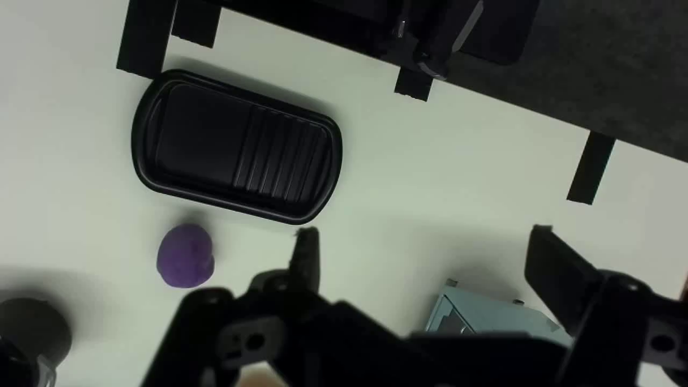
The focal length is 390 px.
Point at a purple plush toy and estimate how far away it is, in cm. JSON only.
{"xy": [185, 253], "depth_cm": 47.9}
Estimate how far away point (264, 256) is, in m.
0.566
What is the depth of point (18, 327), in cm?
46.7
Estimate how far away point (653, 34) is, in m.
1.389
